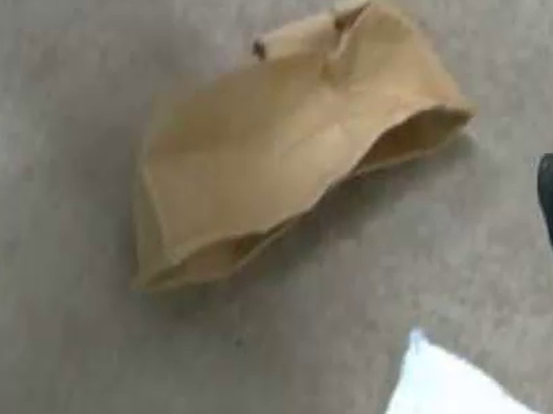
Next: depth of point column 148, row 43 minus depth of point column 448, row 256. Report lengths in centimeters. Just the number.
5.5
Estimate the camera's range to the brown cardboard scrap located at column 288, row 131. Report lengths in centimeters. Just the number.
34.6
How far would I have to move to get from point column 148, row 43 to the brown cardboard scrap located at column 288, row 131 in a straight line (centimeters)? Just the number.
12.1
